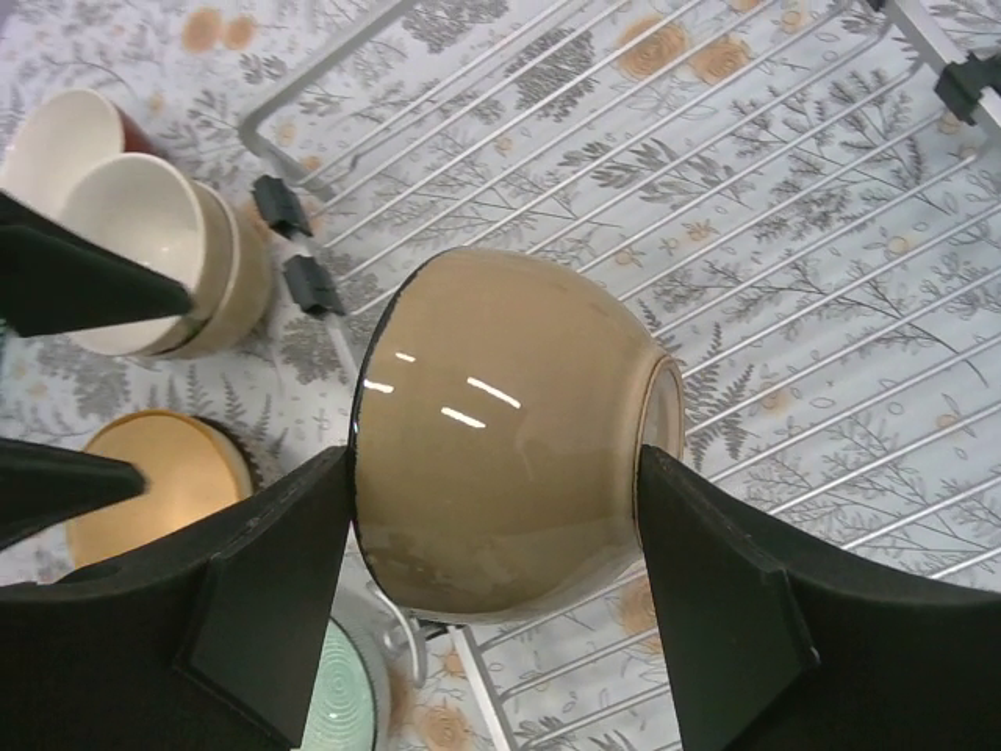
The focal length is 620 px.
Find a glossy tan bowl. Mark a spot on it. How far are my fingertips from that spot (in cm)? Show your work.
Where the fingertips would meet: at (495, 461), depth ≈ 14.9 cm
Glossy tan bowl: at (512, 391), depth ≈ 13.6 cm
Ahead = object depth − fingertip depth = 13.6 − 14.9 = -1.3 cm
Right of the fingertips ≈ 0.4 cm
Down from the fingertips ≈ -1.7 cm
Distance = √(ahead² + right² + down²) = √((-1.3)² + 0.4² + (-1.7)²) = 2.2 cm
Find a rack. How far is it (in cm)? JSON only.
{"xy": [756, 168], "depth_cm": 32.8}
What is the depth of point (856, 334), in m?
0.302
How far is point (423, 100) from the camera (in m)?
0.403
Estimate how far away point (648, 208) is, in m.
0.345
